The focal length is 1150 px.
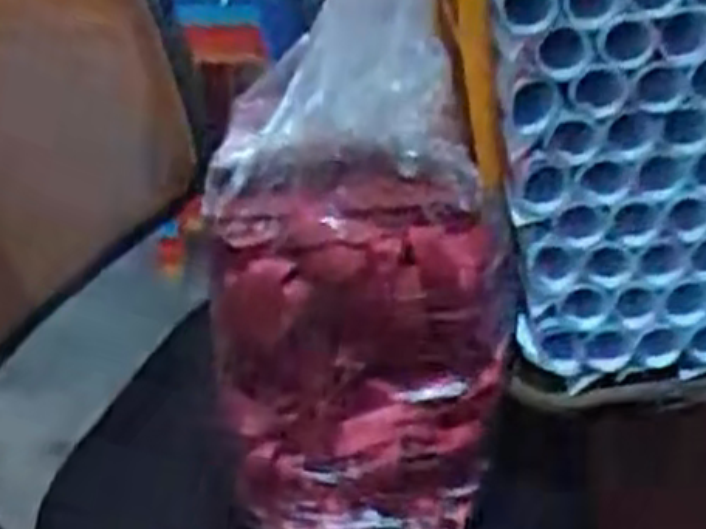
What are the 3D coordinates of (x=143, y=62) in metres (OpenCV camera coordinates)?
(-0.208, -0.200, 1.147)

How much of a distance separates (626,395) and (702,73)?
0.188 m

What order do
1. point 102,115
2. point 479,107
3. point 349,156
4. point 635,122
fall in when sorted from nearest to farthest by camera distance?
point 635,122 < point 349,156 < point 479,107 < point 102,115

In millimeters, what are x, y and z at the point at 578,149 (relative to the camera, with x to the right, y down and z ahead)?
(119, -61, 599)

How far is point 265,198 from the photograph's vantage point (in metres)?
0.633

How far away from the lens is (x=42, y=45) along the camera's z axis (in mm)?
1299

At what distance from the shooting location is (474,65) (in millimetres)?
883

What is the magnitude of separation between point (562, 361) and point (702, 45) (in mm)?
193

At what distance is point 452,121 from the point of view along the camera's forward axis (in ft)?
2.344

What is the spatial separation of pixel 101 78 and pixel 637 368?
764 millimetres

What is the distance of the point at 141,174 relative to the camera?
1.354 m

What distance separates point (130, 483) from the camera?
70.1cm

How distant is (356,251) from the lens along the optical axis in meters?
0.616

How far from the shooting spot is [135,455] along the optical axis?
0.702 metres

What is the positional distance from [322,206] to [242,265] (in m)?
0.054

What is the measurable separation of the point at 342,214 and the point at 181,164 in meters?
0.684

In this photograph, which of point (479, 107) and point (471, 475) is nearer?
point (471, 475)

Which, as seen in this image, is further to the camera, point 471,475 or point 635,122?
point 471,475

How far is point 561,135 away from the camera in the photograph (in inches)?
23.90

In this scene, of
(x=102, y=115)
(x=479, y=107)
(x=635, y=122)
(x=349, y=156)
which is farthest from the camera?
(x=102, y=115)

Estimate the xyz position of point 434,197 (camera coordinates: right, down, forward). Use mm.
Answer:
(43, -36, 611)

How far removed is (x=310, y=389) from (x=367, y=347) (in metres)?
0.040
